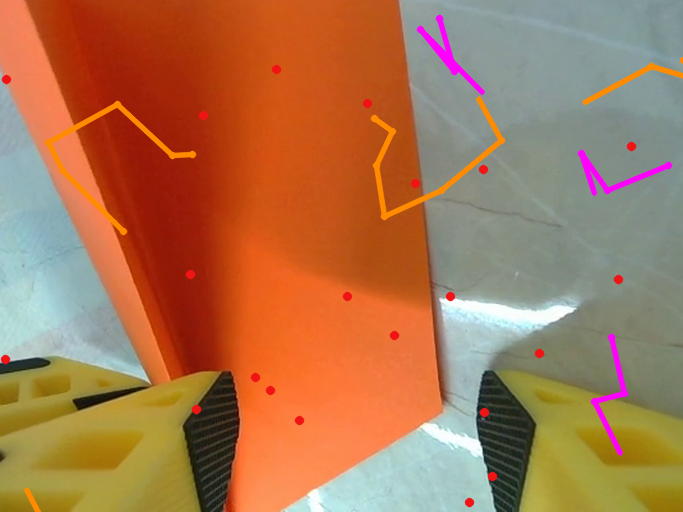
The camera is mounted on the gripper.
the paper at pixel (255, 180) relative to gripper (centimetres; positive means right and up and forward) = -2, 3, 3
